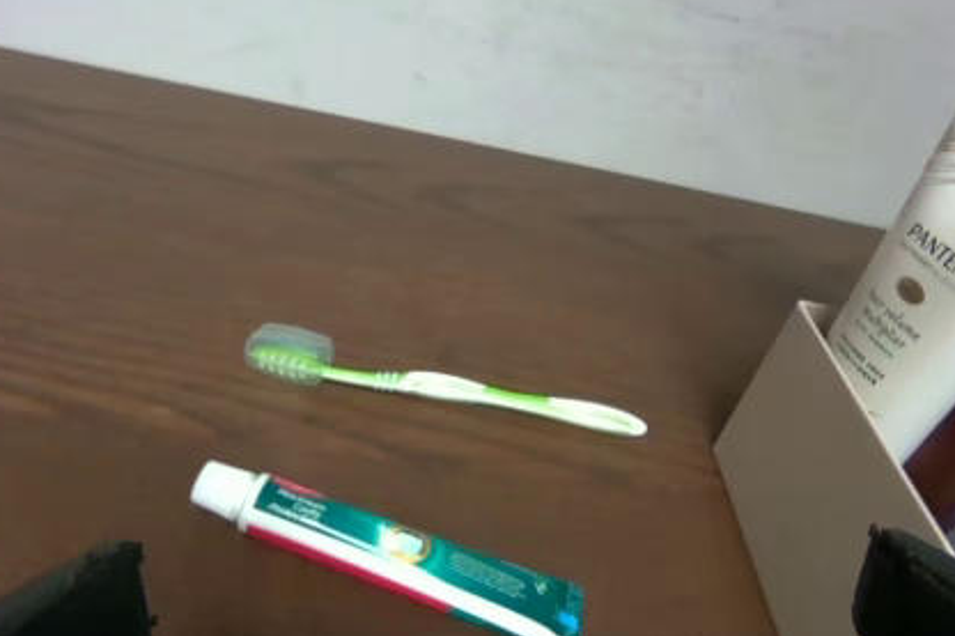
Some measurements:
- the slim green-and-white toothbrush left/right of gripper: Left.
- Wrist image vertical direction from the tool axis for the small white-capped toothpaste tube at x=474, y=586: Down.
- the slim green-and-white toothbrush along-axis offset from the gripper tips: 22.0 centimeters.
